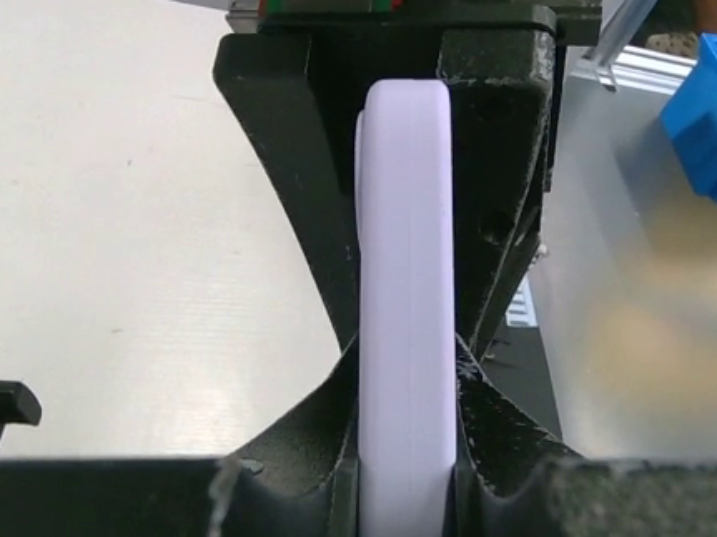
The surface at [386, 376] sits 8.5 cm from the camera.
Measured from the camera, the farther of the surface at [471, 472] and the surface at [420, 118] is the surface at [420, 118].
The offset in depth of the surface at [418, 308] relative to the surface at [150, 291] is -41.2 cm.
